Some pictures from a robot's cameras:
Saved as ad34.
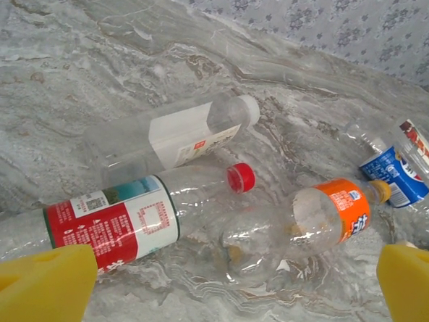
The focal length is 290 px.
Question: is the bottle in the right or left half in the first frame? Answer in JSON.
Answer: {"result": "left"}

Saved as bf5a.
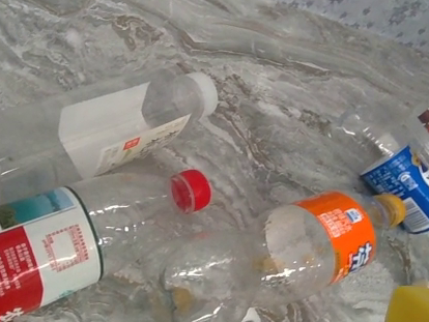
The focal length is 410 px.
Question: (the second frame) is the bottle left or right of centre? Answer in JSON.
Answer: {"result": "left"}

